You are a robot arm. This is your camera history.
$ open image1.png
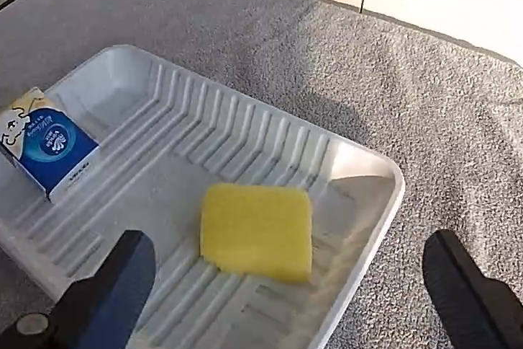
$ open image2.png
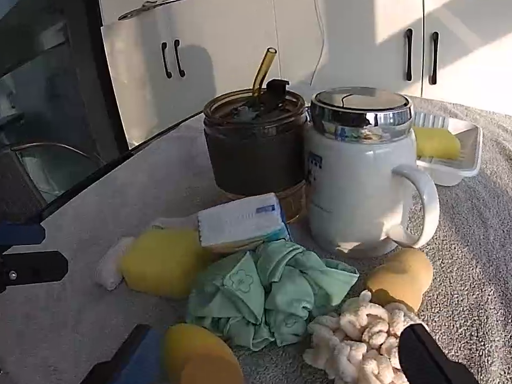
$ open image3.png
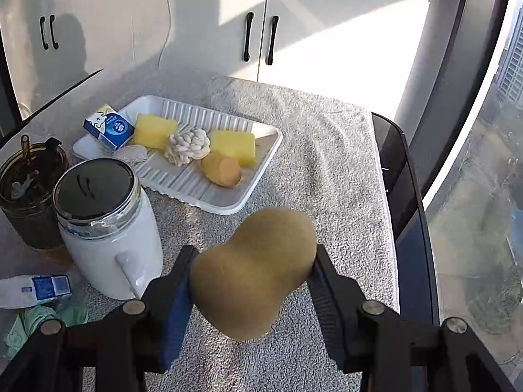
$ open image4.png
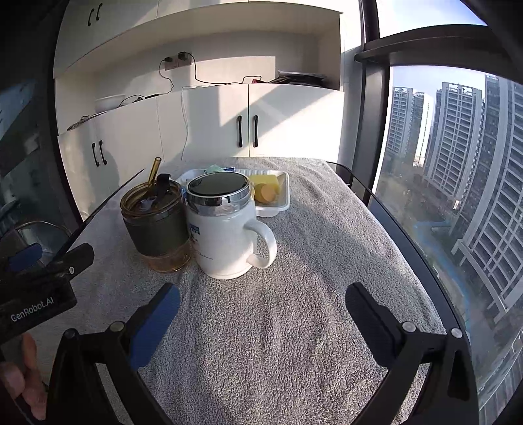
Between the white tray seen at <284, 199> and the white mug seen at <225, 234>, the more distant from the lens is the white tray.
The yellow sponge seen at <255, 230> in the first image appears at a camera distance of 25.0 cm.
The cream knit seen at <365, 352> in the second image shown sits 16.3 cm from the camera.
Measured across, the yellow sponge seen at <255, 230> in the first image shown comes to 6.6 cm.
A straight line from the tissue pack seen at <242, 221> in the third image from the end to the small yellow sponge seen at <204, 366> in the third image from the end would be 8.8 cm long.
